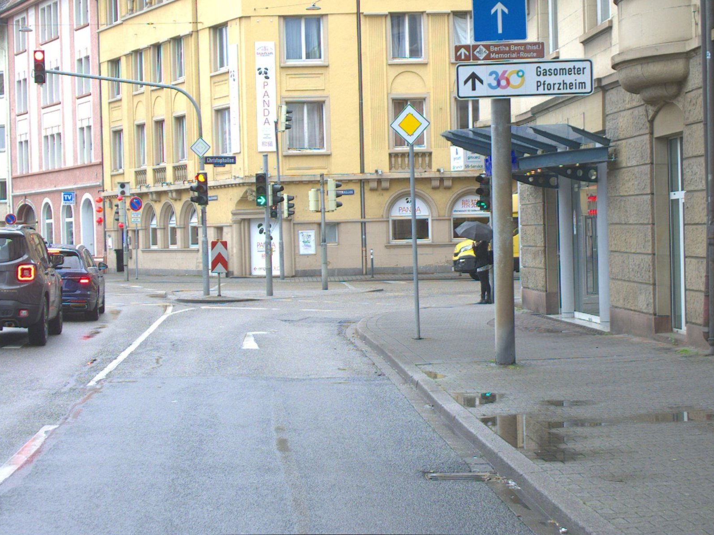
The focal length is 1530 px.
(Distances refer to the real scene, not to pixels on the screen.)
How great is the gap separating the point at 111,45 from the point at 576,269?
163ft

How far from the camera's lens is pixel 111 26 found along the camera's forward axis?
71700 mm

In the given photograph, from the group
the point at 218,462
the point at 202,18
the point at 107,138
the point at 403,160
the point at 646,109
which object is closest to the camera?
the point at 218,462

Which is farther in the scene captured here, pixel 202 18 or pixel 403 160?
pixel 202 18

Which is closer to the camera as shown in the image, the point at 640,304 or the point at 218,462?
the point at 218,462

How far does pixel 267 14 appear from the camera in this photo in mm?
56875

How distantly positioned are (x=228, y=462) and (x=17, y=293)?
10557 mm

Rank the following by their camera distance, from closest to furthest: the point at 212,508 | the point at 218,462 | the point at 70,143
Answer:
the point at 212,508 < the point at 218,462 < the point at 70,143

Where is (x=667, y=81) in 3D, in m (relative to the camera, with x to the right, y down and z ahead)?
(3.68, -2.19, 18.15)

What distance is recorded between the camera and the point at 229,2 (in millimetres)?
59112

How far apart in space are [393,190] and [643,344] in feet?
124

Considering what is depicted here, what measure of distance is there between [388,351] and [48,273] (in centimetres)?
475

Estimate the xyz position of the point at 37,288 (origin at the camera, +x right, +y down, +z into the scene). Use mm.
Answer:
(-4341, 282, 20715)

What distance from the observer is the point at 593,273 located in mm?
25561

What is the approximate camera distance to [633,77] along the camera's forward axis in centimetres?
1890

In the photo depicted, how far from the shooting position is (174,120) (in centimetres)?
6487

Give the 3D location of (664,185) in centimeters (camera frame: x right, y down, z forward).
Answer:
(394, -104, 1962)

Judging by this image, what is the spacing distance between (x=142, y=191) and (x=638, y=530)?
170 ft

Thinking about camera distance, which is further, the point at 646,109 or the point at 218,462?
the point at 646,109

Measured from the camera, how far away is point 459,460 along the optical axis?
36.3 feet

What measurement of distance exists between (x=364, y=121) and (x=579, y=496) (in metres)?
48.7

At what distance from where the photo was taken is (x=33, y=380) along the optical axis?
1602 centimetres

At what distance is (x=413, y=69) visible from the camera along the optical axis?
187 ft
